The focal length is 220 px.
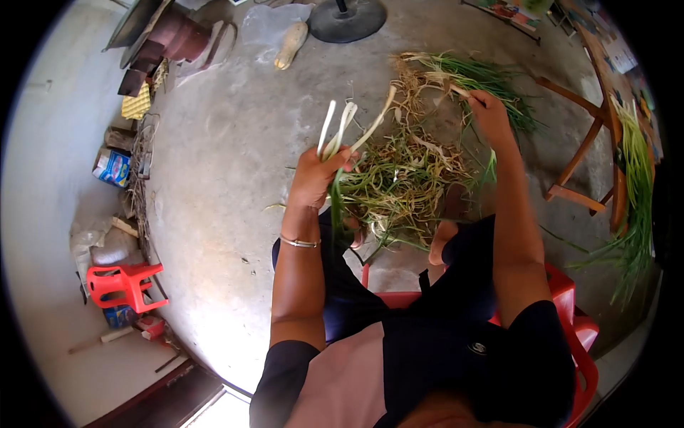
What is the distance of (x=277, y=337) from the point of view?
0.307 m

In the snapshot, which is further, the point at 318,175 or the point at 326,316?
the point at 326,316

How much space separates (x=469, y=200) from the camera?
662 mm

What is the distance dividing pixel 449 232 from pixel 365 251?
1.082 ft

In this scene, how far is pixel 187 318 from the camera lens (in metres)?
1.205

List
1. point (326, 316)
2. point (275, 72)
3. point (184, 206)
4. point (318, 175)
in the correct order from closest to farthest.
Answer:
point (318, 175), point (326, 316), point (275, 72), point (184, 206)

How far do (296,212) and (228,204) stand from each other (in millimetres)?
838

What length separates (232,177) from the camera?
98.1 centimetres

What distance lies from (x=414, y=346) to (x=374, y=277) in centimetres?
41.6

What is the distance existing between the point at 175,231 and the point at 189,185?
345mm

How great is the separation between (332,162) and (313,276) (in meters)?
0.175

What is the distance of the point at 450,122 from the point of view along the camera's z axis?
28.19 inches

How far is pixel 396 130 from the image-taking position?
76.5 cm

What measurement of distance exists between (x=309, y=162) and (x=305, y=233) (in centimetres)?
10.4

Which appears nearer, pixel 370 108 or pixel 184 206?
pixel 370 108

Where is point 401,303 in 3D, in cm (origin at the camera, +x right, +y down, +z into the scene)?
(17.9, 24.7, 54.7)

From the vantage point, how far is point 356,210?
0.785 meters

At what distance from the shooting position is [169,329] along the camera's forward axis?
133.4 centimetres

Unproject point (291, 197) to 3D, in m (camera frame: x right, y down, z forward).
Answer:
(-0.063, -0.023, 0.310)

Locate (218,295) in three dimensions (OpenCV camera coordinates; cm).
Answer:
(-67.6, 47.6, 107.3)

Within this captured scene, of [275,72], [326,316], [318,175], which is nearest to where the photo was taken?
[318,175]

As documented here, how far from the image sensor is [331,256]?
1.321 ft

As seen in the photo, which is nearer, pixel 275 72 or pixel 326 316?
pixel 326 316
